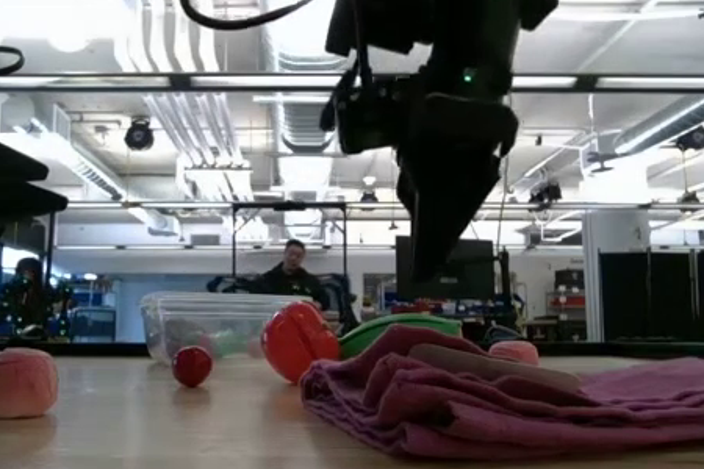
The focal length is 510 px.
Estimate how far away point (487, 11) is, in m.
0.33
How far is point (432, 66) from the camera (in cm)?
34.2
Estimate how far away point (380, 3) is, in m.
0.34
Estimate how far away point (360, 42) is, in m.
0.36
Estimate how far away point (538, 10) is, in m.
0.35
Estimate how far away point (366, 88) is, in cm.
33.1
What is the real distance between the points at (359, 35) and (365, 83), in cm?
5.0
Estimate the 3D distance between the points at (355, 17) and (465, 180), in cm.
13.6
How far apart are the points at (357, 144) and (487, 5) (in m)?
0.12
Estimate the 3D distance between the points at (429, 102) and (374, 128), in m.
0.08
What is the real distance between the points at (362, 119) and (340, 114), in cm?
1.5
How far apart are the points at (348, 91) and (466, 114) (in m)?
0.09
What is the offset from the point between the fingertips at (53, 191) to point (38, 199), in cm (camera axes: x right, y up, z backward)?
-2.3, -0.3, -2.1
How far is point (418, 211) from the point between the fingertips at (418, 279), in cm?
5.7
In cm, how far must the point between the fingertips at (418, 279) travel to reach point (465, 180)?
7.8
